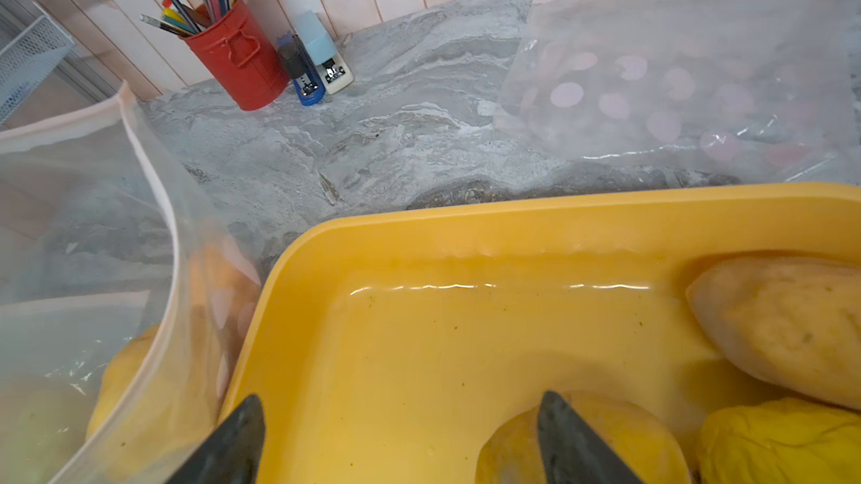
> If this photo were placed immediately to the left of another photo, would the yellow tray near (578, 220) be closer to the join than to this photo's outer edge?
yes
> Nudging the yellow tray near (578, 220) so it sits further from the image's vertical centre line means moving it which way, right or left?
right
